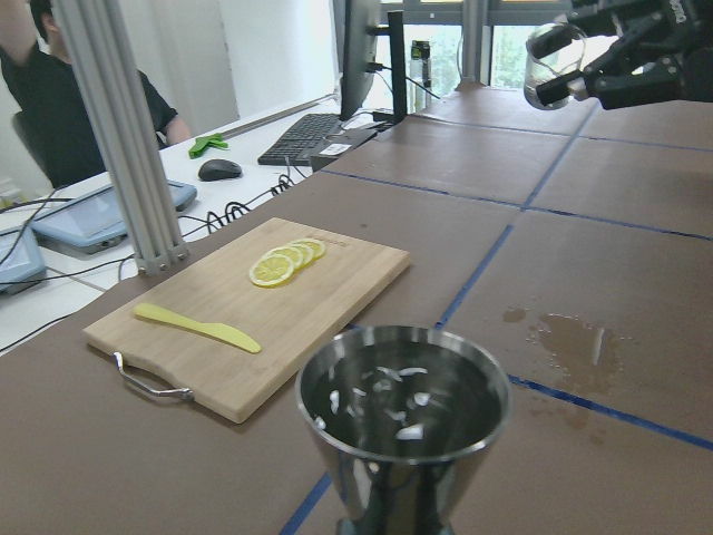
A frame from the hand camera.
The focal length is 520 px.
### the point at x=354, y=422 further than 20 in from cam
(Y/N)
N

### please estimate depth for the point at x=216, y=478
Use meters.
Roughly 0.420 m from the viewpoint.

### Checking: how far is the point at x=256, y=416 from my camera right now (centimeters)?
Somewhere near 47.4 cm.

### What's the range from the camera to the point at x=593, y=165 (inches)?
38.2 in or so.

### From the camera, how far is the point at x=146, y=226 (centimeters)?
Maybe 65.6 cm.

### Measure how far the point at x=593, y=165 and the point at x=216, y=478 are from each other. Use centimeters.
About 86.4 cm apart.

